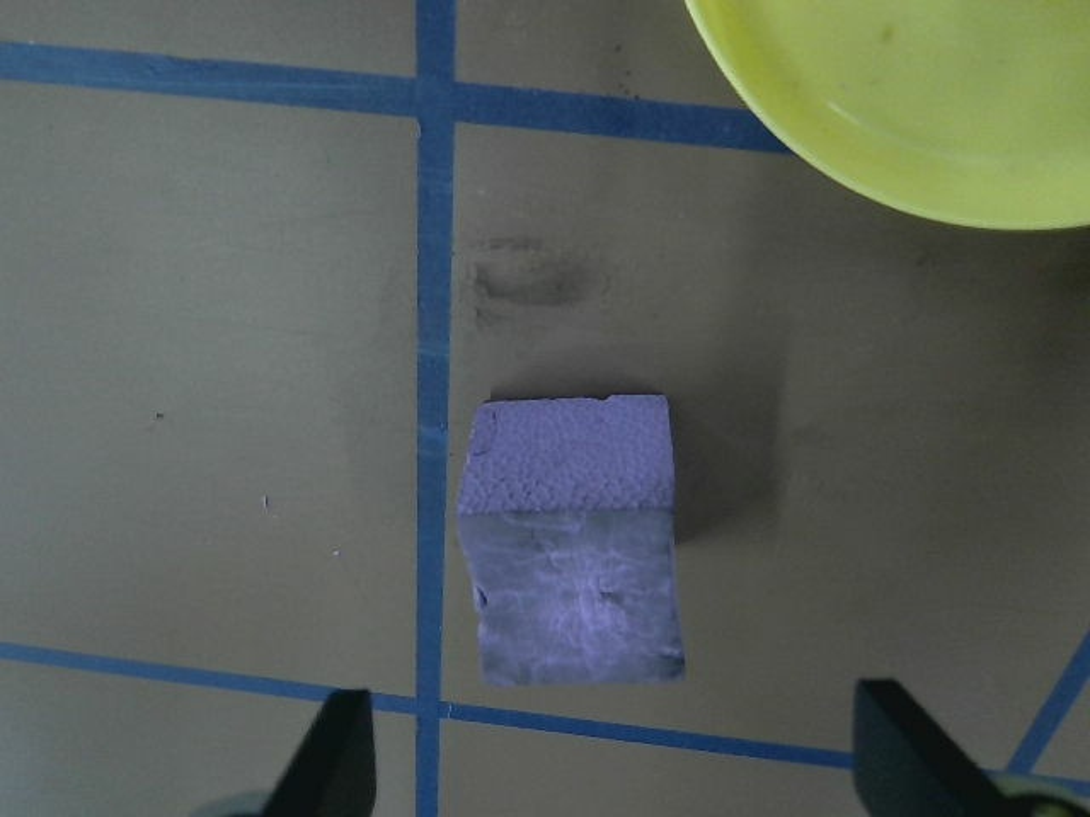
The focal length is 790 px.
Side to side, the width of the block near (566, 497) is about five centimetres.
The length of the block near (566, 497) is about eight centimetres.
